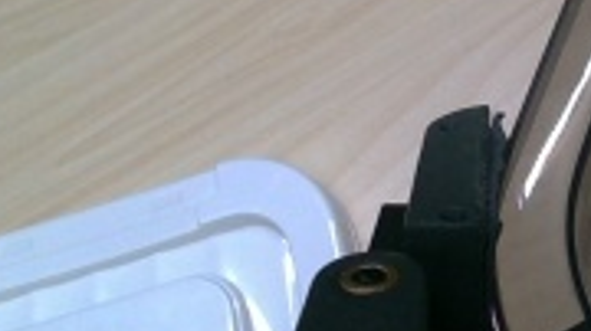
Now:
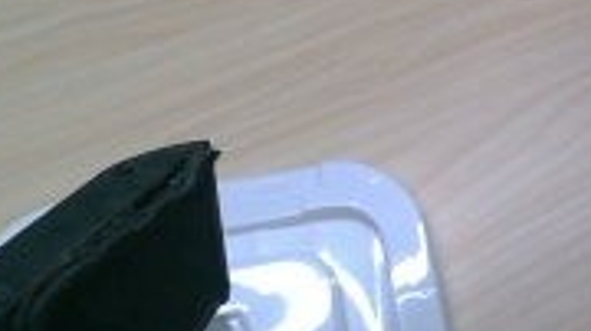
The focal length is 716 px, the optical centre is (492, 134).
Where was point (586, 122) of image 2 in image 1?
[529, 68]
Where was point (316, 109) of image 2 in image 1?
[219, 99]
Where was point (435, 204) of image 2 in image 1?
[356, 193]
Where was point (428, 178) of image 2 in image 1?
[347, 163]
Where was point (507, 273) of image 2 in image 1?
hidden
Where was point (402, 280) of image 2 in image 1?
hidden
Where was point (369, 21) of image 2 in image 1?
out of view
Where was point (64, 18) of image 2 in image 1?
out of view
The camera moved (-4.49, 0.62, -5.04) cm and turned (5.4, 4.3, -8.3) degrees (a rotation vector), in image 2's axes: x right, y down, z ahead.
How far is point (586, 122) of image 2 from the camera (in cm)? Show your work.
In image 1: (529, 68)
Lens distortion: small
With the camera's turn undone = (529, 68) rotated by (-5.4, -4.3, 8.3) degrees = (480, 138)
Shift in x = 480 - 586 = -106 px
Pixels from centre = 480 - 492 = -12 px
Depth = (focal length * move right - pixels from centre * move ahead) / shift = (716 * (-4.49) - (-12) * (-5.04)) / (-106) = (-3214.84 - 60.48) / (-106) = -3275.32 / (-106) = 30.9 cm
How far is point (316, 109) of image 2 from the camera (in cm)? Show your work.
In image 1: (219, 99)
Lens distortion: small
With the camera's turn undone = (219, 99) rotated by (-5.4, -4.3, 8.3) degrees = (160, 122)
Shift in x = 160 - 316 = -156 px
Pixels from centre = 160 - 492 = -332 px
Depth = (focal length * move right - pixels from centre * move ahead) / shift = (716 * (-4.49) - (-332) * (-5.04)) / (-156) = (-3214.84 - 1673.28) / (-156) = -4888.12 / (-156) = 31.3 cm
